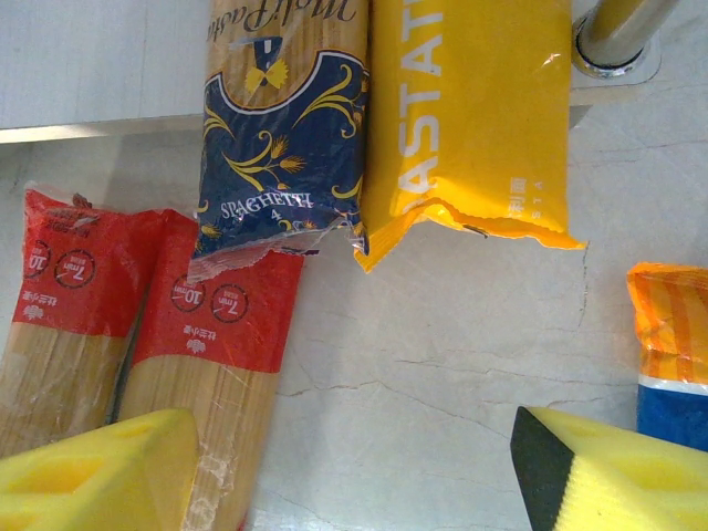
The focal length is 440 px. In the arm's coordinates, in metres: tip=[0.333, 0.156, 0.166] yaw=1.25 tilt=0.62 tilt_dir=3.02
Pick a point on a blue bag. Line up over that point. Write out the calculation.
Blue bag: pixel (669, 354)
Going straight down, the gripper lands at: (393, 369)
Offset right in the image ~ 0.124 m
Offset up in the image ~ 0.010 m
Image right, in the arm's axes = (cos(yaw), sin(yaw)) = (cos(1.25), sin(1.25)) = (0.315, 0.949)
Image up, in the arm's axes = (-sin(yaw), cos(yaw)) = (-0.949, 0.315)
Move = offset right * image right + offset up * image up = 0.124 * (0.315, 0.949) + 0.010 * (-0.949, 0.315) = (0.030, 0.121) m
New position = tip + move = (0.333, 0.156) + (0.030, 0.121) = (0.363, 0.277) m
Distance to move = sqrt(0.030**2 + 0.121**2) = 0.125 m
Already lined up (within 0.02 m)? 0.125 >= 0.02, so no
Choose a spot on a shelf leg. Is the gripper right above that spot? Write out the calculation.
Shelf leg: pixel (614, 32)
Going straight down, the gripper lands at: (393, 369)
Offset right in the image ~ 0.090 m
Offset up in the image ~ 0.130 m
Image right, in the arm's axes = (cos(yaw), sin(yaw)) = (cos(1.25), sin(1.25)) = (0.315, 0.949)
Image up, in the arm's axes = (-sin(yaw), cos(yaw)) = (-0.949, 0.315)
Move = offset right * image right + offset up * image up = 0.090 * (0.315, 0.949) + 0.130 * (-0.949, 0.315) = (-0.095, 0.126) m
New position = tip + move = (0.333, 0.156) + (-0.095, 0.126) = (0.238, 0.282) m
Distance to move = sqrt((-0.095)**2 + 0.126**2) = 0.158 m
Lined up (within 0.02 m)? 0.158 >= 0.02, so no
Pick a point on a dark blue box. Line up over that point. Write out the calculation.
Dark blue box: pixel (282, 122)
Going straight down, the gripper lands at: (393, 369)
Offset right in the image ~ -0.032 m
Offset up in the image ~ 0.098 m
Image right, in the arm's axes = (cos(yaw), sin(yaw)) = (cos(1.25), sin(1.25)) = (0.315, 0.949)
Image up, in the arm's axes = (-sin(yaw), cos(yaw)) = (-0.949, 0.315)
Move = offset right * image right + offset up * image up = -0.032 * (0.315, 0.949) + 0.098 * (-0.949, 0.315) = (-0.103, 0.001) m
New position = tip + move = (0.333, 0.156) + (-0.103, 0.001) = (0.230, 0.157) m
Distance to move = sqrt((-0.103)**2 + 0.001**2) = 0.103 m
Already lined up (within 0.02 m)? 0.103 >= 0.02, so no
